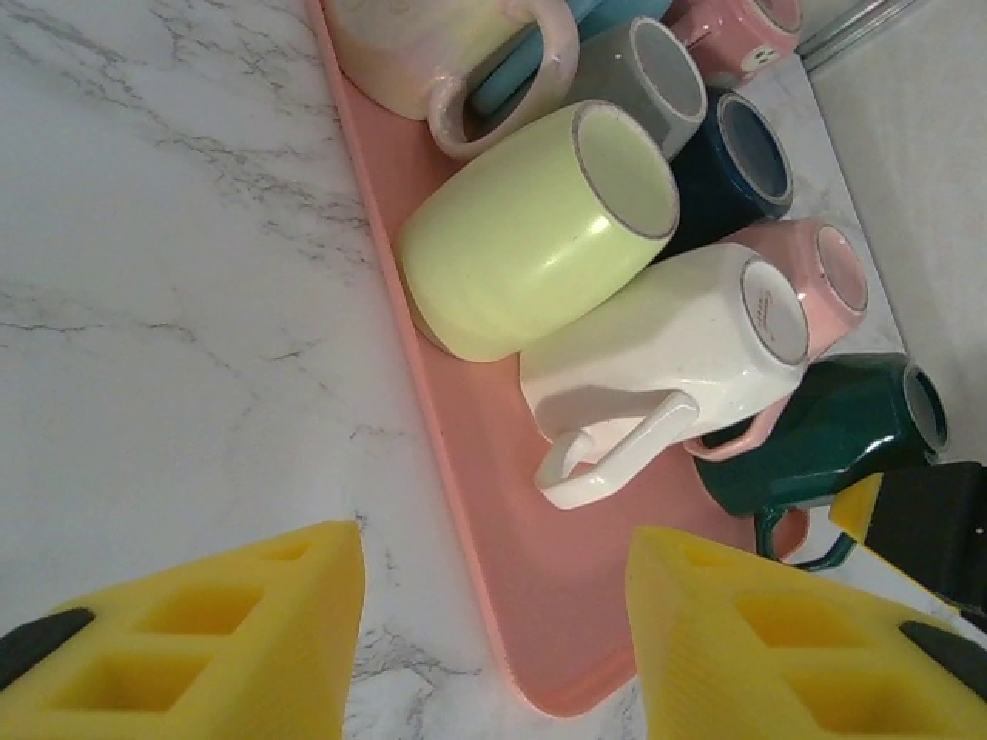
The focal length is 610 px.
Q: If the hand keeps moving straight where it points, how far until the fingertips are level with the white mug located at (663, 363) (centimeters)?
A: approx. 13 cm
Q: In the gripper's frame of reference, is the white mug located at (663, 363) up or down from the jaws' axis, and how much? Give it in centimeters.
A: 4 cm down
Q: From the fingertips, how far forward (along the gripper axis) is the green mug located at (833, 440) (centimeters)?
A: approx. 18 cm
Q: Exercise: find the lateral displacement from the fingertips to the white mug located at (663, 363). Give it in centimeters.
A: 6 cm to the right
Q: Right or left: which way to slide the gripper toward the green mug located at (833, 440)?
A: right
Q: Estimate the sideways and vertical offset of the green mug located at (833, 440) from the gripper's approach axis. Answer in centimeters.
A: 17 cm to the right, 11 cm down
